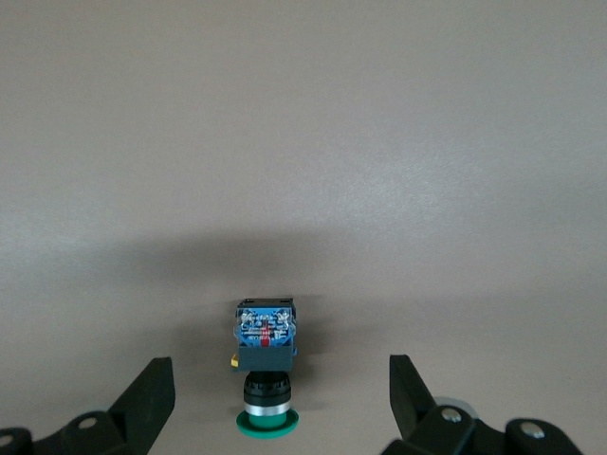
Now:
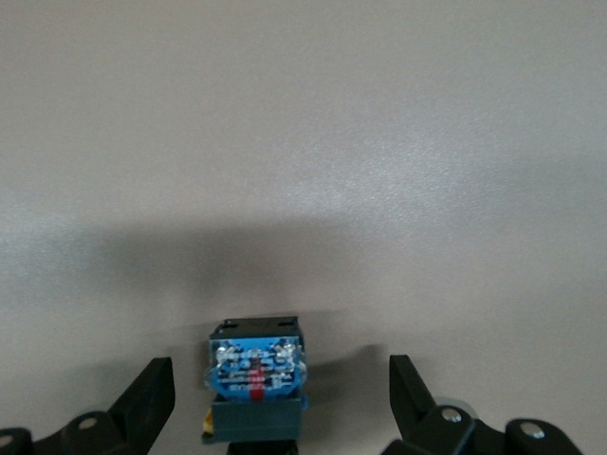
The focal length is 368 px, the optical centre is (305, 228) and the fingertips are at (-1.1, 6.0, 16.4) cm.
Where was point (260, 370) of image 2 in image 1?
[267, 327]
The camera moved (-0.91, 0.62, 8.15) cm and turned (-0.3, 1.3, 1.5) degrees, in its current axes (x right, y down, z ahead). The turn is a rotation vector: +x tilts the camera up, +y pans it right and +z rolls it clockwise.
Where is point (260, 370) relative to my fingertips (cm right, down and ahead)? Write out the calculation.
In image 1: (267, 327)
Lens distortion: small
Without the rotation = (267, 327) rotated by (0.3, -1.3, -1.5) degrees = (261, 326)
Shift in y = 326 - 370 = -44 px
Pixels from centre = 326 - 228 = 98 px
Depth = (focal length * move down - pixels from centre * move ahead) / shift = (368 * 0.62 - 98 * 8.15) / (-44) = (228.16 - 798.7) / (-44) = -570.54 / (-44) = 13.0 cm
Right of the camera = (x - centre x) * depth / focal length = (260 - 305) * 13.0 / 368 = -1.6 cm
Down from the camera = (y - centre y) * depth / focal length = (370 - 228) * 13.0 / 368 = 5.0 cm
From the fingertips = (right, down, depth) - fingertips = (-1.6, 5.0, 13.0) - (-1.1, 6.0, 16.4) = (-0.5, -1.0, -3.4) cm
If I closed now, would that point be between the fingertips? maybe
